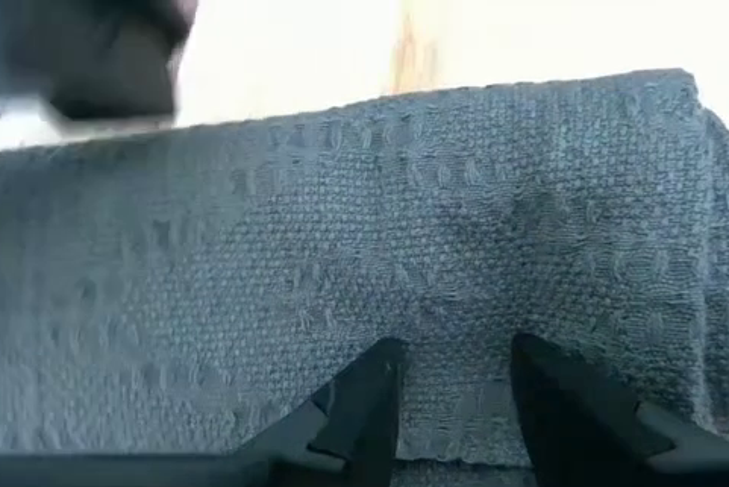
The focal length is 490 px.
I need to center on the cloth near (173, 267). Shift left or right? Left!
